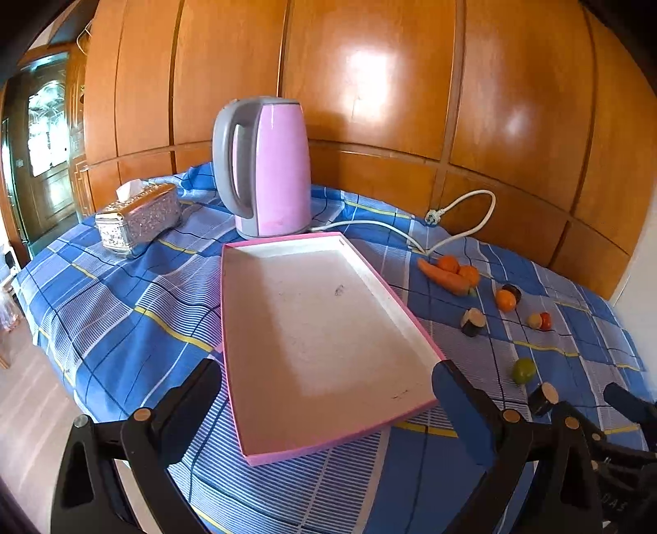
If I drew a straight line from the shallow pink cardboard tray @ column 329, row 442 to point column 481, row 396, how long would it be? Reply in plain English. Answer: The distance from the shallow pink cardboard tray @ column 329, row 442 to point column 481, row 396 is 4 inches.
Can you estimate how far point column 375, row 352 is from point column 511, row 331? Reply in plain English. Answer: Point column 511, row 331 and point column 375, row 352 are 9 inches apart.
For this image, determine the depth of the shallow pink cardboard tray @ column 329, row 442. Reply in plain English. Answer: In this image, the depth of the shallow pink cardboard tray @ column 329, row 442 is roughly 6 inches.
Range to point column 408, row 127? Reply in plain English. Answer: The picture puts point column 408, row 127 at a depth of 17 inches.
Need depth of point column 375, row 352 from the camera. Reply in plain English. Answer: The picture puts point column 375, row 352 at a depth of 10 inches.
